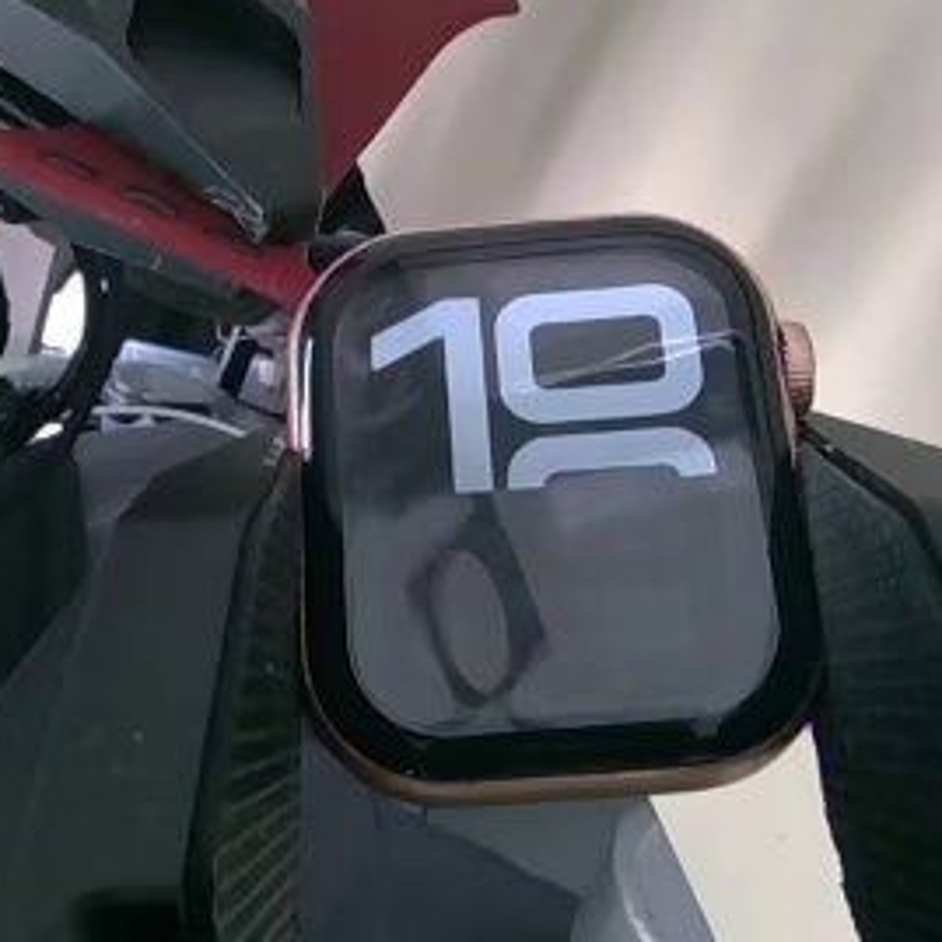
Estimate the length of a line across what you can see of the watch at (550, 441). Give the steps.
Physical size ≈ 4.1 cm
Edge pixels: (540, 224), (568, 794)
Apparent size = √((568 - 540)² + (794 - 224)²) = 571 px
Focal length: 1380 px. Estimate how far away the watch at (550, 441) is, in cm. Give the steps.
Depth = focal length × physical size / apparent size = 1380 × 4.1 / 571 = 9.9 cm
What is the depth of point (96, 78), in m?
0.11
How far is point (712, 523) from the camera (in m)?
0.09
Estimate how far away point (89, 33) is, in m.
0.10
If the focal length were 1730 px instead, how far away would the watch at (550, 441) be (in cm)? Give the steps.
Depth = focal length × physical size / apparent size = 1730 × 4.1 / 571 = 12.4 cm
